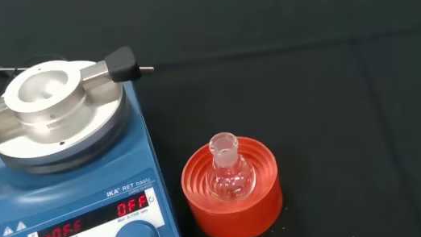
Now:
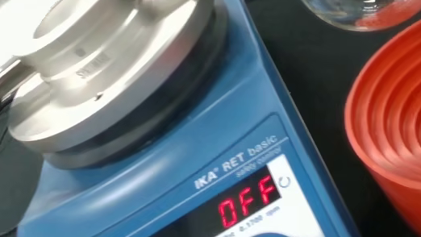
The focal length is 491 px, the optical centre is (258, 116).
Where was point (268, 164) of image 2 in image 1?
[145, 190]
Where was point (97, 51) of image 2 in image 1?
[61, 117]
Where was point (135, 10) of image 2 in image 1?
[84, 98]
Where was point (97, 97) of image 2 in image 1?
[60, 143]
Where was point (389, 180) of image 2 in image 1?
[193, 205]
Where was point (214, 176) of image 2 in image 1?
[117, 192]
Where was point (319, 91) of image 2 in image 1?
[167, 151]
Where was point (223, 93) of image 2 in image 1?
[125, 151]
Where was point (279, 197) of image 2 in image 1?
[148, 205]
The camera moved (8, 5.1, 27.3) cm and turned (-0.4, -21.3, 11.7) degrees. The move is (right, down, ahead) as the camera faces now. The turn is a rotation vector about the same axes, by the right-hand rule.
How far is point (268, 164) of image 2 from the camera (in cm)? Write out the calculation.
Same point in image 1: (145, 190)
Lens distortion: small
Without the rotation = (145, 190) rotated by (0.4, 21.3, -11.7) degrees = (346, 188)
Disparity in x = 346 - 268 = 78 px
Pixels from centre = 346 - 258 = 88 px
Depth = (focal length * move right - pixels from centre * move ahead) / disparity = (491 * 8 - 88 * 27.3) / 78 = (3928 - 2402.4) / 78 = 1525.6 / 78 = 19.6 cm
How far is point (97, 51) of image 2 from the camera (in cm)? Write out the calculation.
Same point in image 1: (61, 117)
Lens distortion: small
Without the rotation = (61, 117) rotated by (0.4, 21.3, -11.7) degrees = (256, 133)
Disparity in x = 256 - 97 = 159 px
Pixels from centre = 256 - 258 = -2 px
Depth = (focal length * move right - pixels from centre * move ahead) / disparity = (491 * 8 - (-2) * 27.3) / 159 = (3928 - (-54.6)) / 159 = 3982.6 / 159 = 25.0 cm
